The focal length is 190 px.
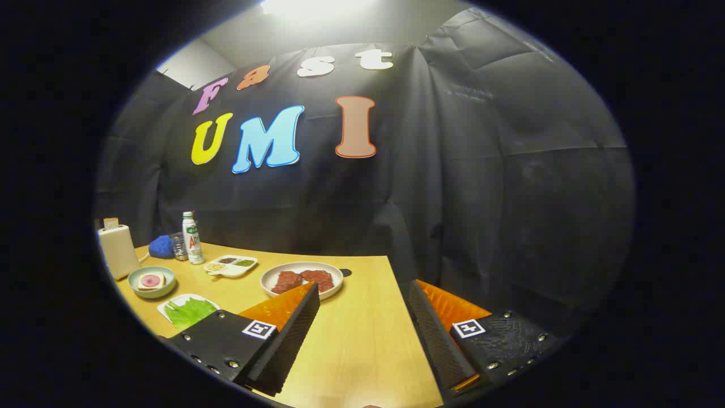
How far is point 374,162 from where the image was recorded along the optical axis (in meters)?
0.62

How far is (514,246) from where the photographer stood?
1.657ft

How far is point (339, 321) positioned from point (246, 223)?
59.0 cm

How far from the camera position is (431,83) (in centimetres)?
50.7

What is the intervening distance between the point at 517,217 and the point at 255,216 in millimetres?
985

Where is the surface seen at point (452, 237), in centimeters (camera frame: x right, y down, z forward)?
(31.0, 10.9, 63.0)

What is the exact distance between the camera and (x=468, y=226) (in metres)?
0.58

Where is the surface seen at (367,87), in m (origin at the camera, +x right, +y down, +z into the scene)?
(-0.003, -0.529, 0.544)

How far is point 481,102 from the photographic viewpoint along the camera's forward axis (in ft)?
1.67

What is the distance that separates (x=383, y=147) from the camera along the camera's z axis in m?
0.62

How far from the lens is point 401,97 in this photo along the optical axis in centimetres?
54.5

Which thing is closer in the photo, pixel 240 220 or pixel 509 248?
pixel 509 248

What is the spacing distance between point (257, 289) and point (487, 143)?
35.46 inches

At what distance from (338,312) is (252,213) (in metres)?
0.56

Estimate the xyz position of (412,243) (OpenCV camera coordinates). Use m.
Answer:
(0.157, 0.131, 0.642)

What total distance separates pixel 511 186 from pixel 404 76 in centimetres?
62.0

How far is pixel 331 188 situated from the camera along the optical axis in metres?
0.62

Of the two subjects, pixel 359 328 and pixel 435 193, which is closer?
pixel 359 328

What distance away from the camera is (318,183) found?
0.62 meters

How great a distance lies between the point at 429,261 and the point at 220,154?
1.03m
